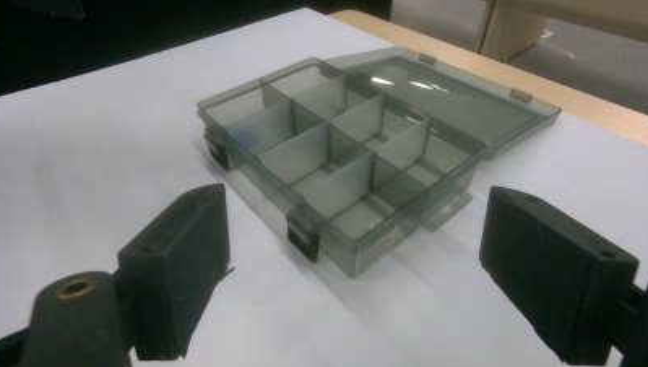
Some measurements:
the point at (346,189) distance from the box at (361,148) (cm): 3
